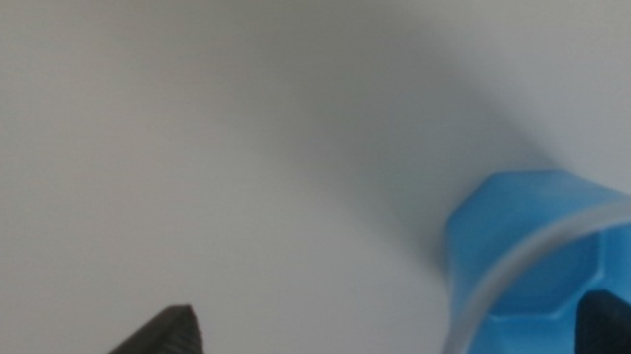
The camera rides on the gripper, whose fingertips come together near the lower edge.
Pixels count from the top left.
Query: Along the gripper's pointing direction, how far is the fingertip plane from the cup at [535, 233]?
(A) 6.1 centimeters
(B) 4.1 centimeters
(C) 13.5 centimeters
(D) 9.1 centimeters
Result: A
Query: The cup at [535, 233] sideways from the fingers: how far?
(A) left: 4.3 centimeters
(B) right: 4.3 centimeters
Result: B
